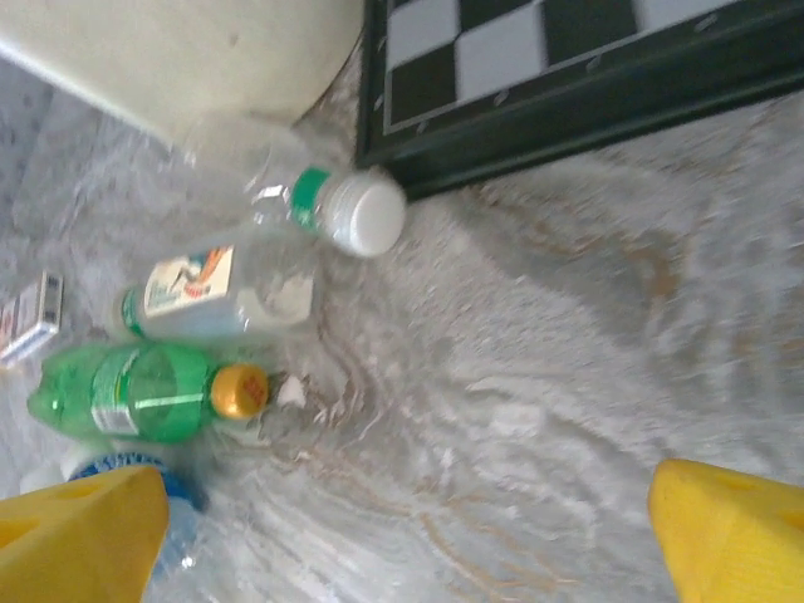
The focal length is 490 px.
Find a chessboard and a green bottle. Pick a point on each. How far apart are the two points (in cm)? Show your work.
Chessboard: at (450, 65), depth ~ 23.7 cm
Green bottle: at (148, 390), depth ~ 26.8 cm
Offset in the image plane ~ 23.1 cm
Depth offset = 26.8 - 23.7 = 3.1 cm
Total distance = sqrt(offset in the image plane**2 + depth offset**2) = sqrt(23.1**2 + 3.1**2) = 23.3 cm
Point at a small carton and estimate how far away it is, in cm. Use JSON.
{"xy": [32, 314], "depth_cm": 44.6}
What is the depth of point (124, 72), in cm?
28.6
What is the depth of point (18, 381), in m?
0.459
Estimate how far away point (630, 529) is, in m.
0.179
